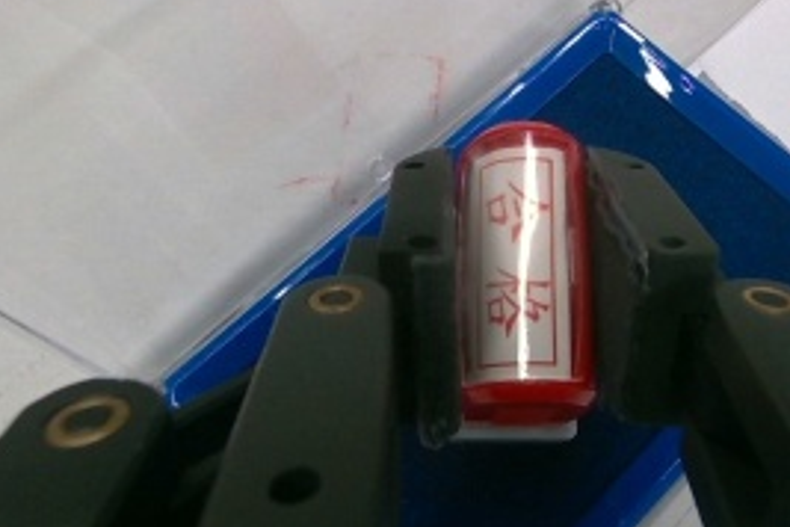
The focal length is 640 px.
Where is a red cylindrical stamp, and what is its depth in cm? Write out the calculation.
Location: (522, 161)
Edges: (519, 122), (529, 424)
Size in the image = √((529 − 519)² + (424 − 122)²) = 302 px
Physical size ≈ 5.1 cm
Depth = focal length × physical size / size in the image = 640 × 5.1 / 302 = 10.8 cm
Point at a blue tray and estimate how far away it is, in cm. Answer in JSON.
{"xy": [522, 510], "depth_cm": 12.0}
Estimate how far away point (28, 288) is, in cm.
15.1
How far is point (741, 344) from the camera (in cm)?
7.1
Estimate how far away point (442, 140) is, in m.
0.16
